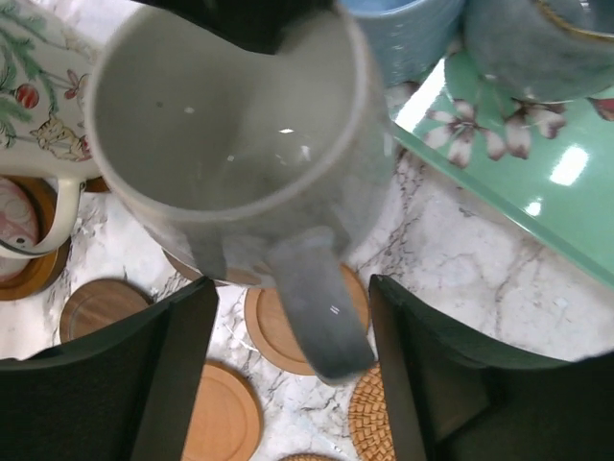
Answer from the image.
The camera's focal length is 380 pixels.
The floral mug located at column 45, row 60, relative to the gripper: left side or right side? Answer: Pretty sure it's left.
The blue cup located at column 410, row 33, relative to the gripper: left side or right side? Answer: Pretty sure it's right.
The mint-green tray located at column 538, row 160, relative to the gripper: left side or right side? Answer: Pretty sure it's right.
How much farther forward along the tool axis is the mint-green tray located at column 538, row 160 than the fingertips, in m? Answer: Roughly 0.105 meters.
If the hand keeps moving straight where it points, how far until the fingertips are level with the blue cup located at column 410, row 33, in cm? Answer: 11.2 centimeters.
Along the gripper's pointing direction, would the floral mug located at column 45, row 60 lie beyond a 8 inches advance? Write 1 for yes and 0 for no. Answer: 0
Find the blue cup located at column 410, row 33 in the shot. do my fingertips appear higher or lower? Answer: In the shot, the fingertips appear lower than the blue cup located at column 410, row 33.
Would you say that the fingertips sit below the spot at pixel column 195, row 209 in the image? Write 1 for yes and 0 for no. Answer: 1.
